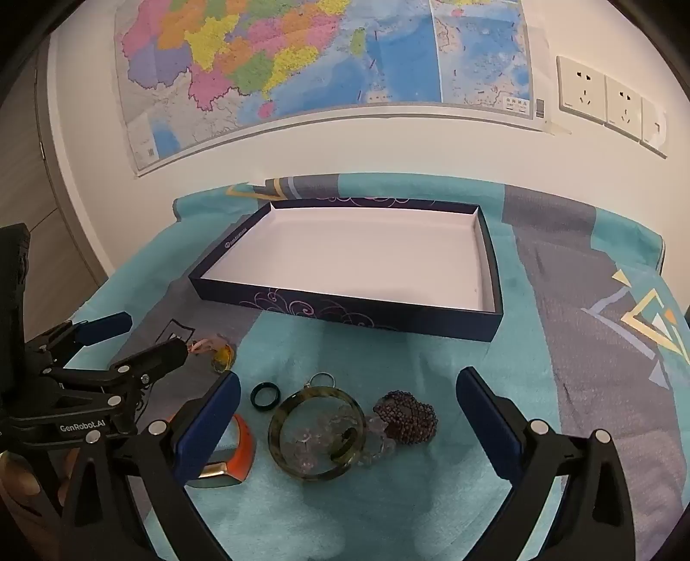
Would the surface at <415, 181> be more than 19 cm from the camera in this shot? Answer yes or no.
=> Yes.
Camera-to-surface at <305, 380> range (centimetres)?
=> About 18 cm from the camera.
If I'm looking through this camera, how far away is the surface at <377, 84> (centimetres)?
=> Its depth is about 28 cm.
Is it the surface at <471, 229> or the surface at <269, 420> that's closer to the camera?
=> the surface at <269, 420>
